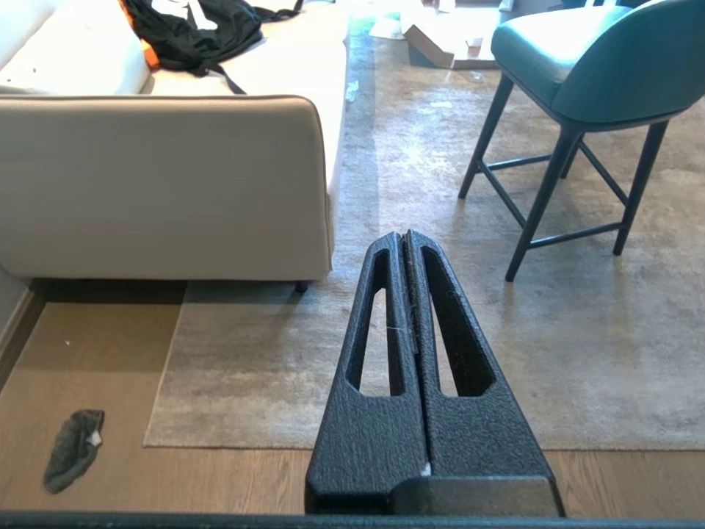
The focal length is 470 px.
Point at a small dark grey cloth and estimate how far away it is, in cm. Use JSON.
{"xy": [73, 450], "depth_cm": 109.5}
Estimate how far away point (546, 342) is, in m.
1.276
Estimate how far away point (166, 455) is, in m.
1.102
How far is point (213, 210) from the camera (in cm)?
102.3
